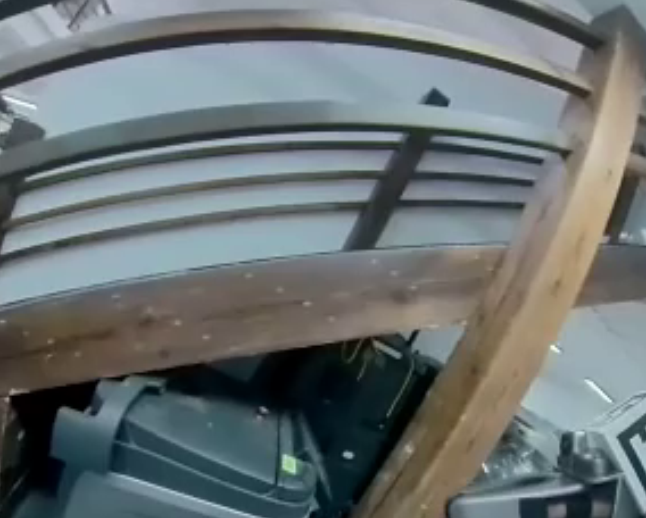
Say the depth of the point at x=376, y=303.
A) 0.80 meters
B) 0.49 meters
A) 0.80 meters

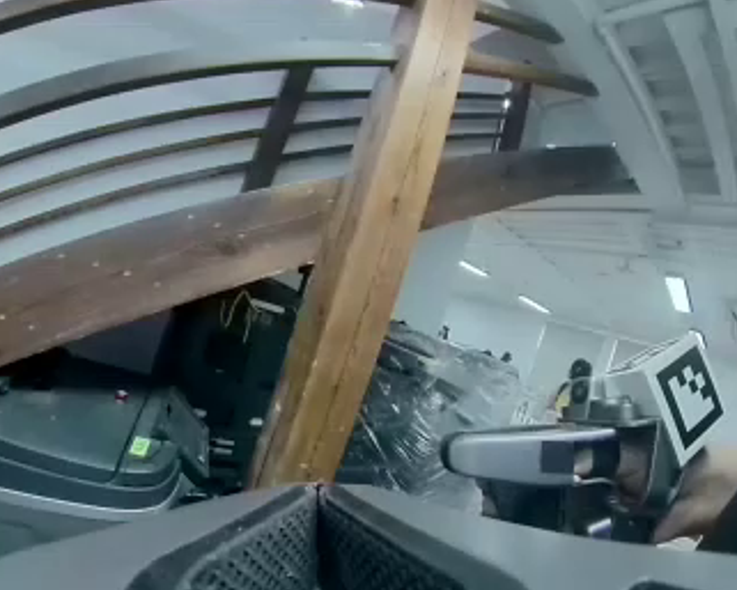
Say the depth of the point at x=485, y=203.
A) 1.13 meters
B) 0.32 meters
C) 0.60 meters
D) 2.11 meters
A) 1.13 meters

